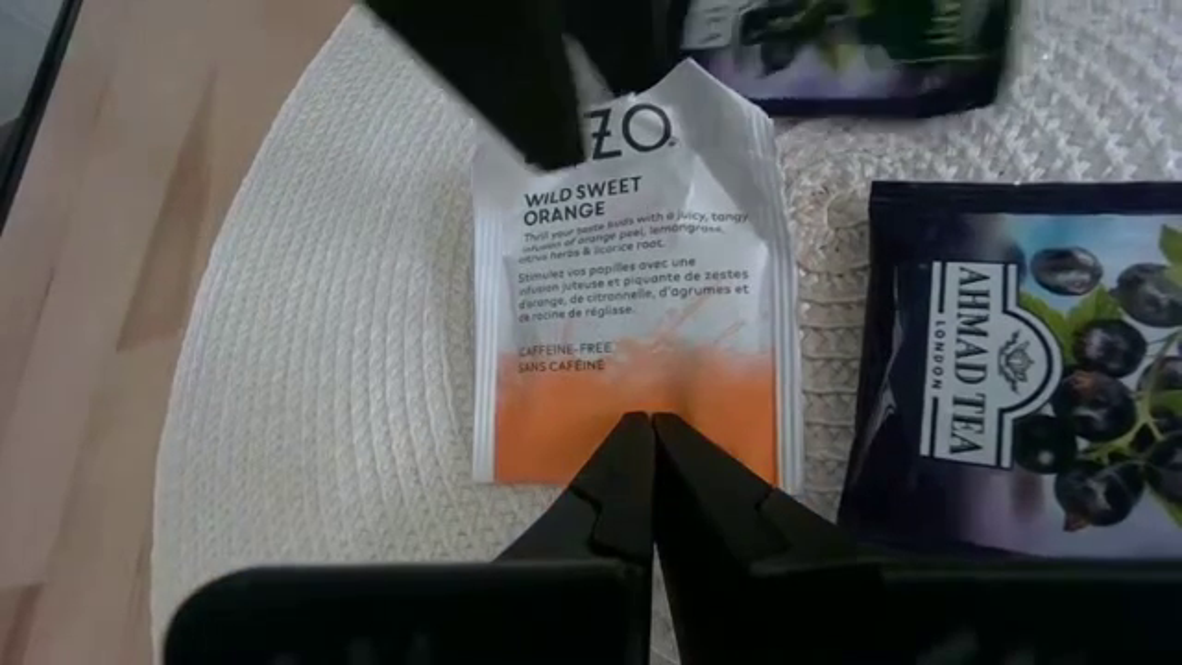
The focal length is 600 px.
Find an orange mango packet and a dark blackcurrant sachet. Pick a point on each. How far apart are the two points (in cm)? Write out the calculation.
Orange mango packet: at (638, 283), depth ≈ 10.8 cm
Dark blackcurrant sachet: at (1016, 460), depth ≈ 8.3 cm
Offset in the image plane ≈ 5.9 cm
Depth offset = 10.8 − 8.3 = 2.5 cm
Distance = √(offset in the image plane² + depth offset²) = √(5.9² + 2.5²) = 6.4 cm
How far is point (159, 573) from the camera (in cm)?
13.7
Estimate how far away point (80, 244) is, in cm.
19.5
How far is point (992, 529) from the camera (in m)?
0.08
